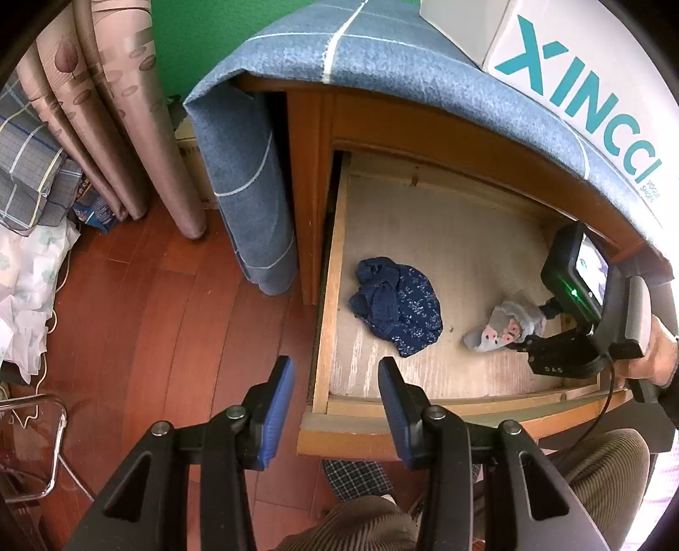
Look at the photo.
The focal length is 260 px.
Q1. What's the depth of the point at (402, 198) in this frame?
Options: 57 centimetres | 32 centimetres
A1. 32 centimetres

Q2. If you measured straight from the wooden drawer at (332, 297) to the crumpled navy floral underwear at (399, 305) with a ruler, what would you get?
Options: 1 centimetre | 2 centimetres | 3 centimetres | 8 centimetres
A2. 8 centimetres

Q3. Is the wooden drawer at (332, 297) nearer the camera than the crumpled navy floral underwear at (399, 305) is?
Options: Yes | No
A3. Yes

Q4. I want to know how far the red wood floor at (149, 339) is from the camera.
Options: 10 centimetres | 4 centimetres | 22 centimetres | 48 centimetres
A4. 48 centimetres

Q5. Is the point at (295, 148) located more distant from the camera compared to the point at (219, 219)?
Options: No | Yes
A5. No

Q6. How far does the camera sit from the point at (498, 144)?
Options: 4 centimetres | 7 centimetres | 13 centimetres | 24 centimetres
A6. 13 centimetres

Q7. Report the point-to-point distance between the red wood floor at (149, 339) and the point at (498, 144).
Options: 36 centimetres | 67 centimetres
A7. 67 centimetres

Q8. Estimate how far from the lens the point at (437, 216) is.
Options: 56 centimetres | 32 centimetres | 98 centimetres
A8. 32 centimetres

